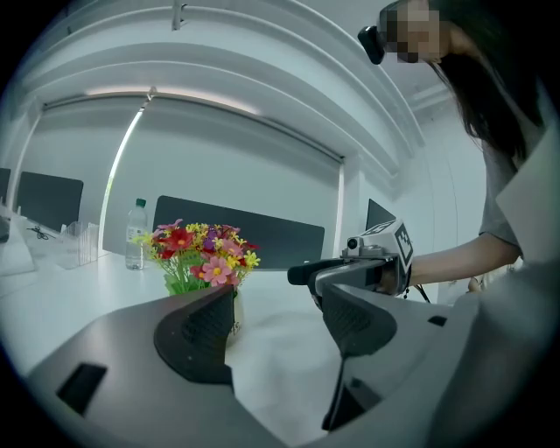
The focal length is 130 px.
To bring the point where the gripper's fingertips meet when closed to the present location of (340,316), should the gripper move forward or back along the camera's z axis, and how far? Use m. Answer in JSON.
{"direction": "back", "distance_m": 0.043}

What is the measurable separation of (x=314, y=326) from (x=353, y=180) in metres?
1.092

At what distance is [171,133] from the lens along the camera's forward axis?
1.831 feet

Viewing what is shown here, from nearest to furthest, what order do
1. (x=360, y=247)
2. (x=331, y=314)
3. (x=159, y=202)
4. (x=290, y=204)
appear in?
(x=331, y=314) → (x=360, y=247) → (x=159, y=202) → (x=290, y=204)

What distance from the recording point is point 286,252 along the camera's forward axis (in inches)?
22.79

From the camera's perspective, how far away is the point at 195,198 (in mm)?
643

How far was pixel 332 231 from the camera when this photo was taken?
3.471 ft

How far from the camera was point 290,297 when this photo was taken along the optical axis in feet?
1.152

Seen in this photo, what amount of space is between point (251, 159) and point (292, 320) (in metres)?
0.835

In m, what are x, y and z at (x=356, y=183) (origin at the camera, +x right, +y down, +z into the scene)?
(0.622, -0.320, 0.966)

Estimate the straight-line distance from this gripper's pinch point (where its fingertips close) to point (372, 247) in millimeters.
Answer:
141

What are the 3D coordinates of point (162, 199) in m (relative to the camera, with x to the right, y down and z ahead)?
(-0.401, -0.080, 0.359)

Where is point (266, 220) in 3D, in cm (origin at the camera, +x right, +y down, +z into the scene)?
(-5.6, -1.0, 53.7)

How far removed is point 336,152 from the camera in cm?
105.5

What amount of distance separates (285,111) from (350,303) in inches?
41.94

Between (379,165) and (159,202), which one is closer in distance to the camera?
(159,202)

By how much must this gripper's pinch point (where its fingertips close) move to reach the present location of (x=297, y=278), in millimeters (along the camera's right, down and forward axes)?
(17, 29, 75)

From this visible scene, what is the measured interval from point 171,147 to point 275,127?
0.691 metres

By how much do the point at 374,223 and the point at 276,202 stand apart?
620 mm

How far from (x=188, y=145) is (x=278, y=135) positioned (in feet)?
1.987

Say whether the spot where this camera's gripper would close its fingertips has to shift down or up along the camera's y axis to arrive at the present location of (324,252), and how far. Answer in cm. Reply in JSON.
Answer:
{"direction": "down", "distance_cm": 18.6}

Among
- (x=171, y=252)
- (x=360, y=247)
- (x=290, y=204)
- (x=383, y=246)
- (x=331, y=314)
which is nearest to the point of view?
(x=331, y=314)

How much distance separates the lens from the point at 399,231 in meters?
0.153

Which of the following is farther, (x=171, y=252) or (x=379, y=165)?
(x=379, y=165)

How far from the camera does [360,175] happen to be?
0.957 m

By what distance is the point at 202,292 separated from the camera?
0.065 m

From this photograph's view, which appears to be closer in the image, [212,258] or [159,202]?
[212,258]
